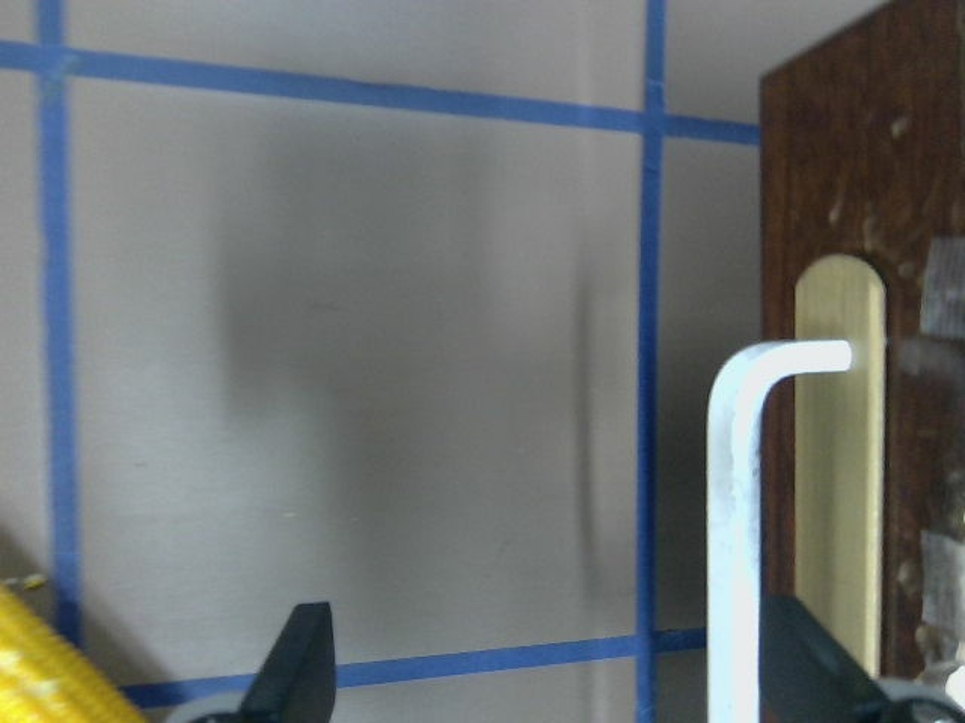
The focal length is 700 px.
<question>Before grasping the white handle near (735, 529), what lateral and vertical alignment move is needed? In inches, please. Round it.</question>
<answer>Right by 2 in and up by 0 in.</answer>
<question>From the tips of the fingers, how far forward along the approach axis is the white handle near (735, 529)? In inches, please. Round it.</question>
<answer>1 in.</answer>
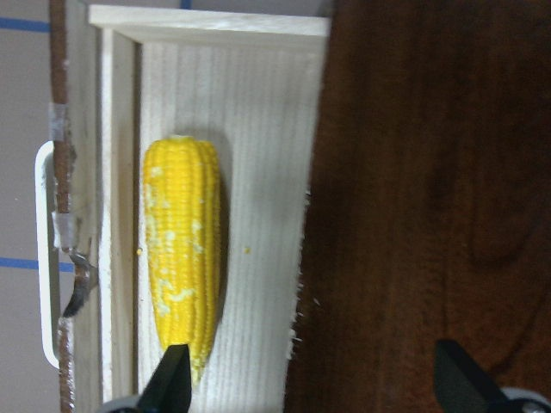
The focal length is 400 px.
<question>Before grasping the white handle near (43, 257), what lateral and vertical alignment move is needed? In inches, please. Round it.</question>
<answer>Left by 7 in and up by 0 in.</answer>
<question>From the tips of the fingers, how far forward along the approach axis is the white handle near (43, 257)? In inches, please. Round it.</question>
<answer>5 in.</answer>
